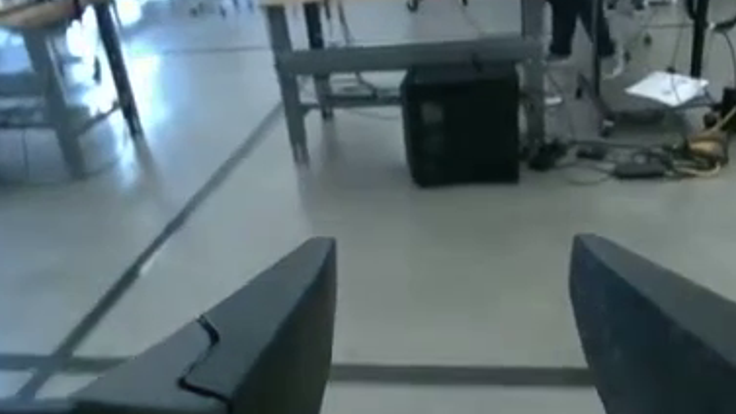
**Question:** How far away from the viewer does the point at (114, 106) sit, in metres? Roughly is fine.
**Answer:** 3.58 m

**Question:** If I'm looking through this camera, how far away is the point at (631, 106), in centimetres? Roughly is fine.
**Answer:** 308 cm

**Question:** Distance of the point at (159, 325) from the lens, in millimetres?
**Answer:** 2175 mm

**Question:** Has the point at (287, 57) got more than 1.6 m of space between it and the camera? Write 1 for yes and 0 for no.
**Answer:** 1

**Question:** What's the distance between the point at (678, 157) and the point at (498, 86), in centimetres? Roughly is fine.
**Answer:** 92 cm

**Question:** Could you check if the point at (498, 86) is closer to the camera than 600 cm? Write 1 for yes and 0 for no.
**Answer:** 1

